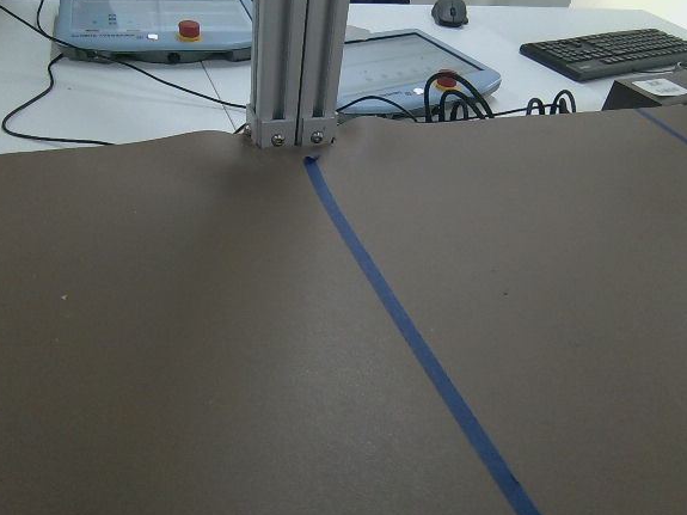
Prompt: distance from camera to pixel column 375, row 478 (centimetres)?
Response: Around 24.0 centimetres.

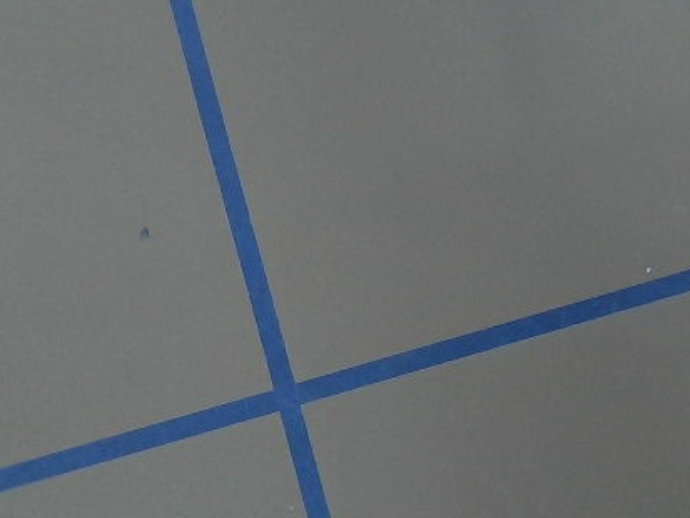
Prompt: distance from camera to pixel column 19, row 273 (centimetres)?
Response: Around 36.5 centimetres.

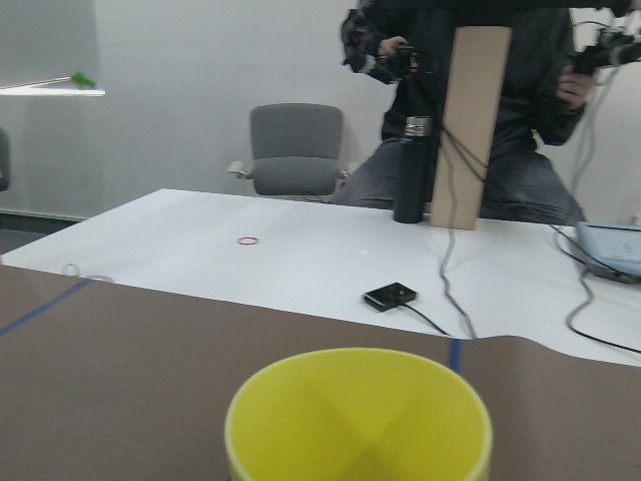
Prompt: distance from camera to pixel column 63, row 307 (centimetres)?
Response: Around 46.4 centimetres.

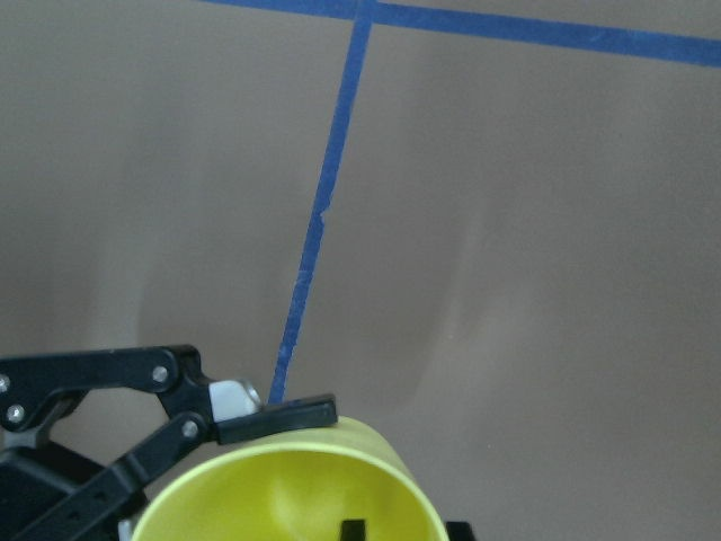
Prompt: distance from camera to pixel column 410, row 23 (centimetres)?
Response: Around 25.4 centimetres.

